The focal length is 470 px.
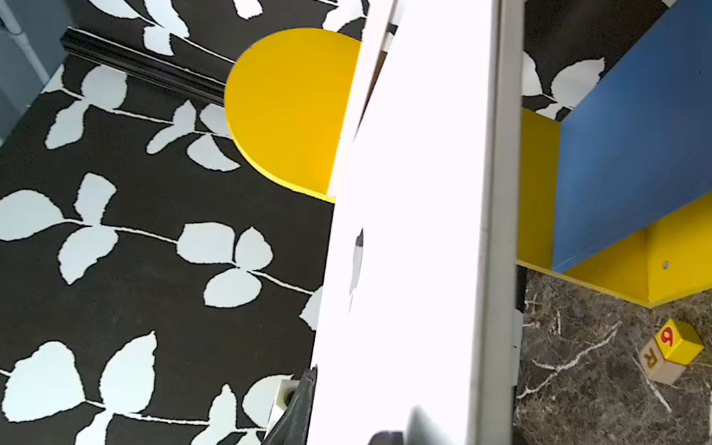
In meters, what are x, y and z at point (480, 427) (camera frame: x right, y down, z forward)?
(0.019, 0.029, 0.071)

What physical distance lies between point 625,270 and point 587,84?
282 millimetres

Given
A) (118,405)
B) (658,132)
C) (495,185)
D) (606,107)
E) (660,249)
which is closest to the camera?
(495,185)

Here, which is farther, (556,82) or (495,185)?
(556,82)

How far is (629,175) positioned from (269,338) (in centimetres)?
62.0

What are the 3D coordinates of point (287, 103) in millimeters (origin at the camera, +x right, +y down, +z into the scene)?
(-71, -124, 525)

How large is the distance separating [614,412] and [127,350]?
69.8cm

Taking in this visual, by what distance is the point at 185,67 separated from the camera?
933 mm

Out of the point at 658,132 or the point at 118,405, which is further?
the point at 118,405

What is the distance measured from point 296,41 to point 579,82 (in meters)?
0.416

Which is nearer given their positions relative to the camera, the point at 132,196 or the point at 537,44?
the point at 537,44

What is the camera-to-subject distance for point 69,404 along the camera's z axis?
0.763 metres

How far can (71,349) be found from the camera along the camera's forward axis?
0.785m

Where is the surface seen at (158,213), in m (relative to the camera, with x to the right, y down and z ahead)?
(-0.323, -0.019, 0.867)

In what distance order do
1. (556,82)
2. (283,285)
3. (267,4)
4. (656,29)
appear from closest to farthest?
1. (656,29)
2. (556,82)
3. (267,4)
4. (283,285)

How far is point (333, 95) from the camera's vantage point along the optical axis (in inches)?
21.25

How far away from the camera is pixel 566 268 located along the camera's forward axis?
48.9cm

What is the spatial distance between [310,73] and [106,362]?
20.63 inches

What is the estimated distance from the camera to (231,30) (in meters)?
0.796

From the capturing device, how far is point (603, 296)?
62.0cm

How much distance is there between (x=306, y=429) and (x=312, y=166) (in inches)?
10.67

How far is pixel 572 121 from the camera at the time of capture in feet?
1.797

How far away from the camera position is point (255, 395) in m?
0.803
